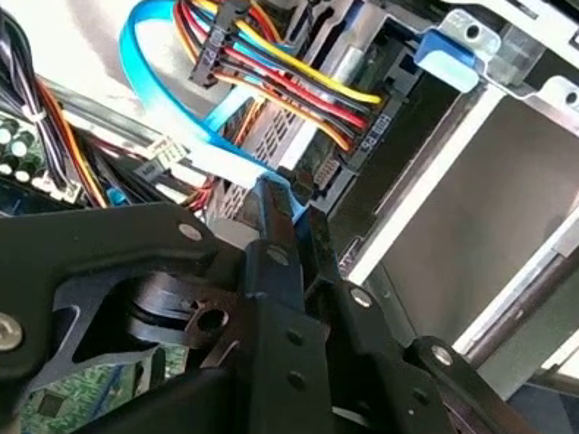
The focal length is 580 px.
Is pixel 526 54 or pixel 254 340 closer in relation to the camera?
pixel 254 340

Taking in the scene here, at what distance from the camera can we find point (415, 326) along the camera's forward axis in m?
0.259

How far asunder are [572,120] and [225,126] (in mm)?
146

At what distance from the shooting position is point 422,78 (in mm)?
168

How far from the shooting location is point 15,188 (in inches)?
11.70

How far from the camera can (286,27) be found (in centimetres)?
26.8

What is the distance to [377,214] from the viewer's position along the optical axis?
18.7cm

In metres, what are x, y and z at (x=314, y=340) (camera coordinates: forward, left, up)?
(0.094, -0.004, -0.020)

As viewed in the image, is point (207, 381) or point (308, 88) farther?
point (308, 88)

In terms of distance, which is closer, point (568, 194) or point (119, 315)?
point (119, 315)

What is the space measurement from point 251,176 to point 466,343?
9.2 cm

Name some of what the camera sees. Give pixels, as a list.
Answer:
- light-blue flat data cable (135, 65)

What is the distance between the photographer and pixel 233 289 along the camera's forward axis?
11.2cm

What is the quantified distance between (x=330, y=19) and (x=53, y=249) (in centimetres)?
15.5

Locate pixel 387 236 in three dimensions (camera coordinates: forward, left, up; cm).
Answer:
(18.9, -3.1, -0.7)

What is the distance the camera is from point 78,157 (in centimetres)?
24.9

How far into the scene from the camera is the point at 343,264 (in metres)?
0.192
